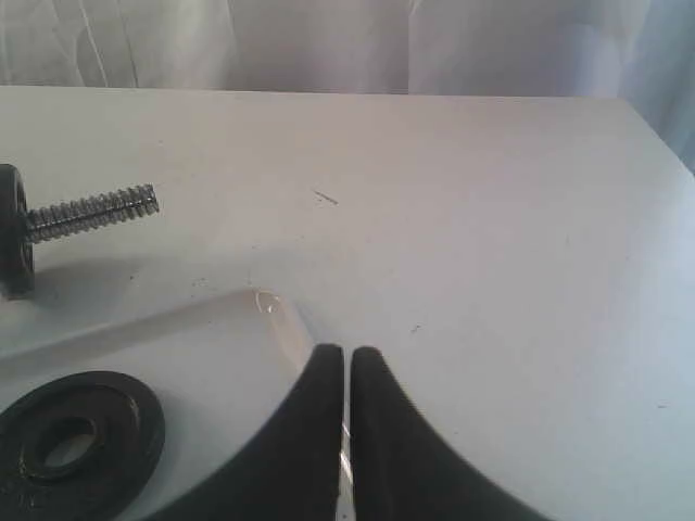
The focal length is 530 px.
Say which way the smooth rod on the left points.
It isn't smooth; it's ridged, pointing right
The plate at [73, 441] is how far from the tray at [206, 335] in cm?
Roughly 9.3cm.
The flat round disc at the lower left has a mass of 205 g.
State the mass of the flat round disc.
The flat round disc has a mass of 205 g.
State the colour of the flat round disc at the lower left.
Black
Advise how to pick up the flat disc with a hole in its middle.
Grip it by its outer rim
